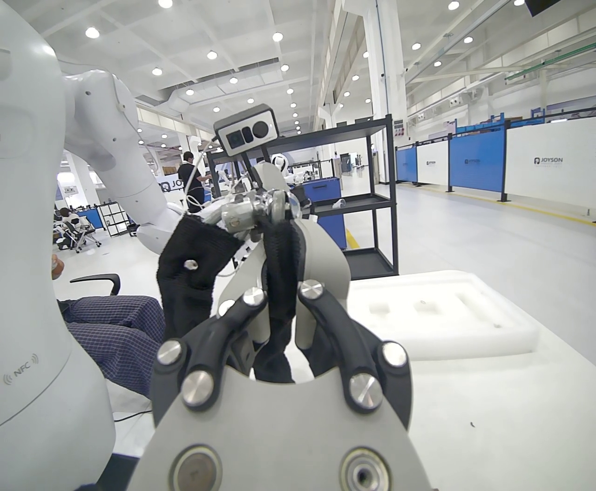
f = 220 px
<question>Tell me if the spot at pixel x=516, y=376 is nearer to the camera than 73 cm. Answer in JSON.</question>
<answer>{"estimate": true}</answer>
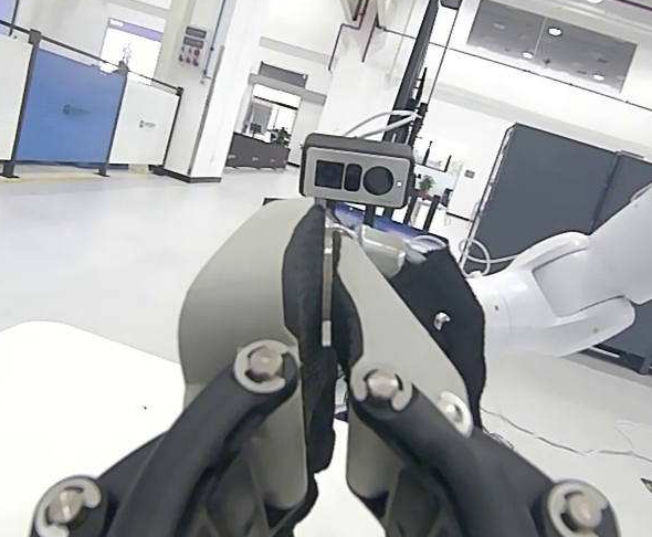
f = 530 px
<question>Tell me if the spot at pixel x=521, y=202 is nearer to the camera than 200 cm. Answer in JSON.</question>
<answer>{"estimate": false}</answer>
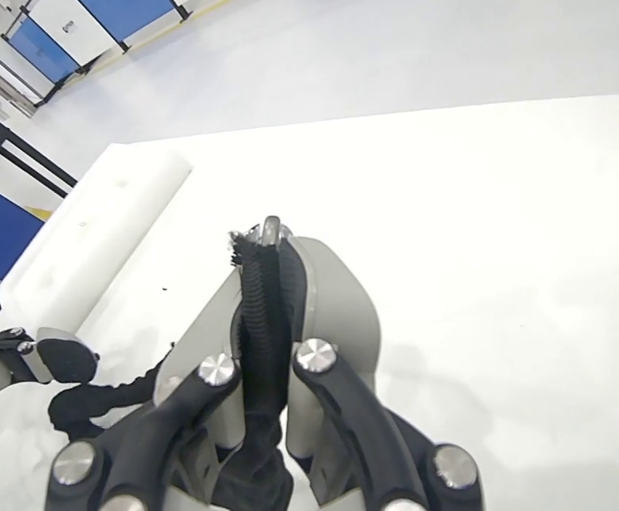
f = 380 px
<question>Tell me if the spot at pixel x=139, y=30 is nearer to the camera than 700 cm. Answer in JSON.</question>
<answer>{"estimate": true}</answer>
